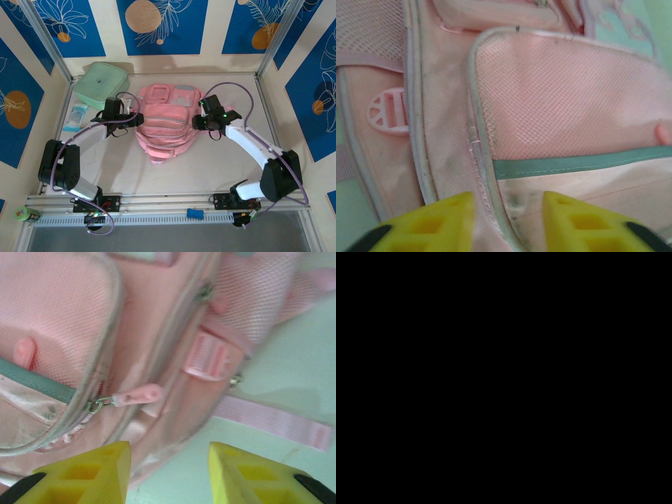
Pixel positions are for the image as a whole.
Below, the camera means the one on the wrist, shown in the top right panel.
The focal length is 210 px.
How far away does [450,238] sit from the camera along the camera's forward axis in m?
0.059

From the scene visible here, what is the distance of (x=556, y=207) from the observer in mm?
74

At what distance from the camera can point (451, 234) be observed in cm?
6.1

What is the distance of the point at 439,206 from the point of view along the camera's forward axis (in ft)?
0.249

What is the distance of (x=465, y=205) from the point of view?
0.079 metres

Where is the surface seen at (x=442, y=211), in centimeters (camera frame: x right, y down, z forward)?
(-2.2, 3.0, 7.3)

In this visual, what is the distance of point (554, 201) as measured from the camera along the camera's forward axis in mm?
79

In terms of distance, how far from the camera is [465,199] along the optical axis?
8.2 cm

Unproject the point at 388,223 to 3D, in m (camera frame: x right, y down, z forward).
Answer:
(-0.037, 0.031, 0.065)

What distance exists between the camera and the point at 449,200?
82 mm

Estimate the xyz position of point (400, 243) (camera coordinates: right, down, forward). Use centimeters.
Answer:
(-3.0, 3.4, 5.9)

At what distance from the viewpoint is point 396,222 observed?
0.065 metres
